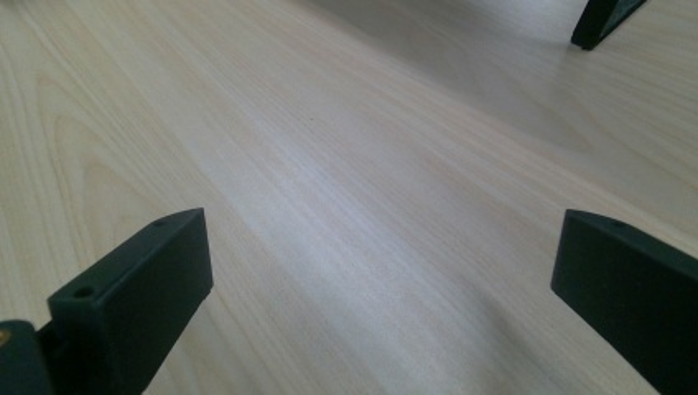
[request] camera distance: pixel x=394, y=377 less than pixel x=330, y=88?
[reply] yep
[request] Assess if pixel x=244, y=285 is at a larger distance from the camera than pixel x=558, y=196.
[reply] nope
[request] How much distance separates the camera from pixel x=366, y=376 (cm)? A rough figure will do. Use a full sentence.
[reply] Pixel x=366, y=376 appears at a camera distance of 12 cm.
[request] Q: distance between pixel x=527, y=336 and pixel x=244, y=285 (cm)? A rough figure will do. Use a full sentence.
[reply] Taking depth into account, pixel x=527, y=336 and pixel x=244, y=285 are 11 cm apart.
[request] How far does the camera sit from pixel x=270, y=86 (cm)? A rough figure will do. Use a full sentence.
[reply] In camera coordinates, pixel x=270, y=86 has a depth of 22 cm.
